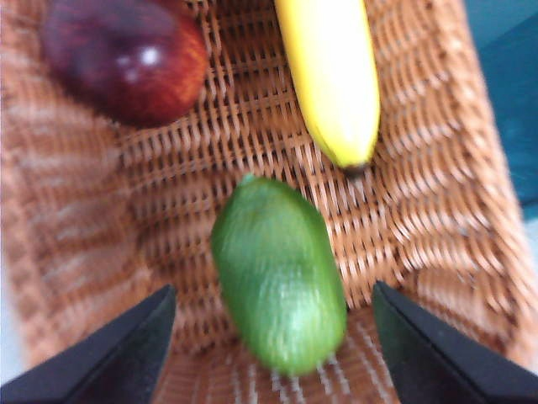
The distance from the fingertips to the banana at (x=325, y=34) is 5 inches.
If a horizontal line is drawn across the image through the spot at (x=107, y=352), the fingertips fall above it.
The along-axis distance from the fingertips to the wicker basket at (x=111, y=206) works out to 3 inches.
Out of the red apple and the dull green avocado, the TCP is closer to the dull green avocado.
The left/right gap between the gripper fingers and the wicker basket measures 3 inches left.
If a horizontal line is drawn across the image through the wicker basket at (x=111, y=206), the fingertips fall below it.
